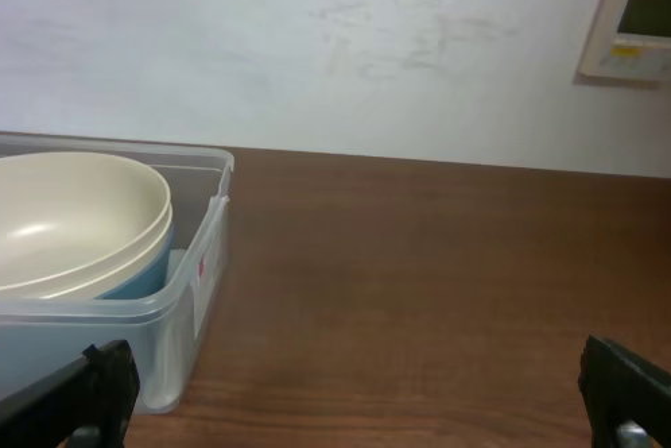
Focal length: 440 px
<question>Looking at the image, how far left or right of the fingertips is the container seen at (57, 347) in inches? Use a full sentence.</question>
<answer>The off-center distance of the container seen at (57, 347) from the gripper centerline is 6 inches to the left.</answer>
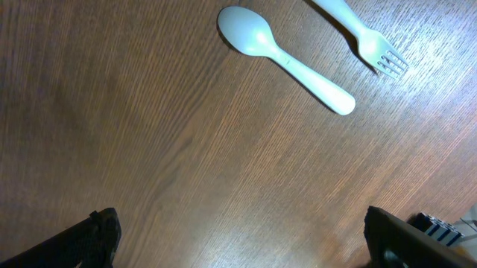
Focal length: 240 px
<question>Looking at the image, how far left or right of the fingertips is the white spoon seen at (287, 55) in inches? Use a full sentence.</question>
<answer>The off-center distance of the white spoon seen at (287, 55) from the gripper centerline is 2 inches to the right.</answer>
